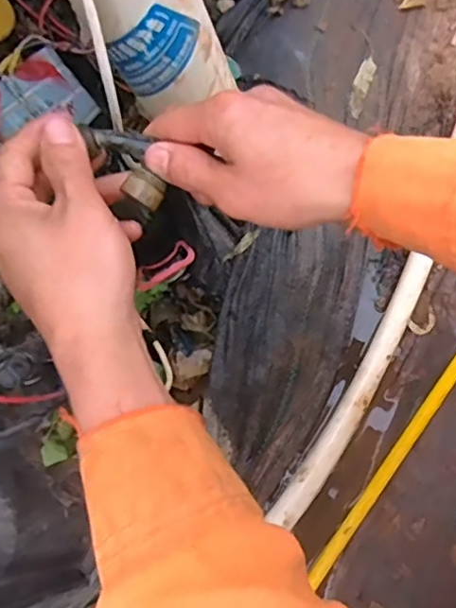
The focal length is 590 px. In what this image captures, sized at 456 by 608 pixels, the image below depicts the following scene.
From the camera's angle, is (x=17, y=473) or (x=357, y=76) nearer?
(x=17, y=473)

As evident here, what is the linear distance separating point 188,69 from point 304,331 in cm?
28.3

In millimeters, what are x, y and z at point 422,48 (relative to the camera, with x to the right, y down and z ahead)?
(221, -287, 645)

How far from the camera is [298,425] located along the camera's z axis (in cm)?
61.1

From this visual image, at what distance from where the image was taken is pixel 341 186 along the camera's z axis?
26.8 centimetres

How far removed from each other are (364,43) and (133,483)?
56.1cm

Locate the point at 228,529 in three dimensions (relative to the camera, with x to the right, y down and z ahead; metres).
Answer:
(0.001, 0.094, 0.245)

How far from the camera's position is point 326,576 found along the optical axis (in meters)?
0.58

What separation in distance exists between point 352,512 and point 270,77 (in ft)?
1.52

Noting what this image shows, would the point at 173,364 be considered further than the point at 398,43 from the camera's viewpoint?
No

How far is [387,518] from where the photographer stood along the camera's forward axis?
1.921 ft

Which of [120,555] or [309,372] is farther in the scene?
[309,372]

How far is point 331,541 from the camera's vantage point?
1.948ft

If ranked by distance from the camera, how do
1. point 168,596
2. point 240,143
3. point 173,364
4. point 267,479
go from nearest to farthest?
point 168,596 → point 240,143 → point 173,364 → point 267,479

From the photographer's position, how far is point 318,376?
614mm

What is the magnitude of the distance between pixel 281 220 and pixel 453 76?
0.47 meters

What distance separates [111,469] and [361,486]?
0.42 metres

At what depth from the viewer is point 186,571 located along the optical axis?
23.8 centimetres

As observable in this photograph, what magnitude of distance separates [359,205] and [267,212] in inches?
1.87

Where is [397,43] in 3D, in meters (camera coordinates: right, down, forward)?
(0.193, -0.293, 0.649)

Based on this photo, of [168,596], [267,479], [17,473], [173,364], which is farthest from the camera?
[267,479]

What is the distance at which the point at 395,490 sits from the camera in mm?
590

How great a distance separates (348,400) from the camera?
2.015 ft
